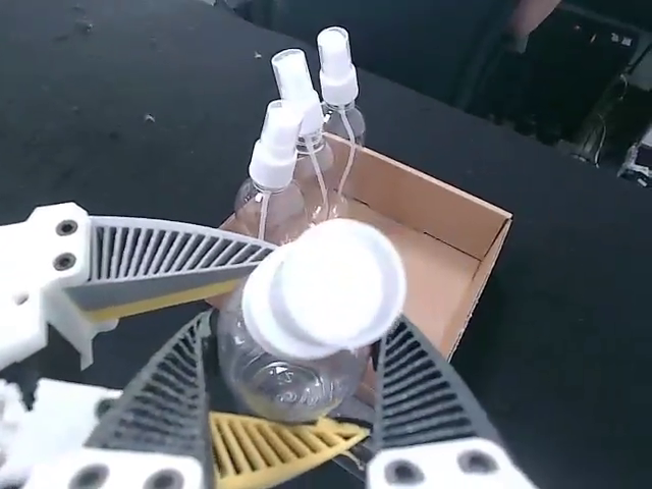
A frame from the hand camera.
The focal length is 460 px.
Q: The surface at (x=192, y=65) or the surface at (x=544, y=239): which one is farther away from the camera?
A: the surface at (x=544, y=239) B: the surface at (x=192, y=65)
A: B
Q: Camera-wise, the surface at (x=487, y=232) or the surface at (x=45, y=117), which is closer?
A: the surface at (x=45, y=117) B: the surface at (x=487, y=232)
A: B
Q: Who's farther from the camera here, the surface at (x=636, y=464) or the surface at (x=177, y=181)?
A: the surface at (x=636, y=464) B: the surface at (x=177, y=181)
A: B
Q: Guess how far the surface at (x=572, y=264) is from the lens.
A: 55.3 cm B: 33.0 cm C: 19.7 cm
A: B
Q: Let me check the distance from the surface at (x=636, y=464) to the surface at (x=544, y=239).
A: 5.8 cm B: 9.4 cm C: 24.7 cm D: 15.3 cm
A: D
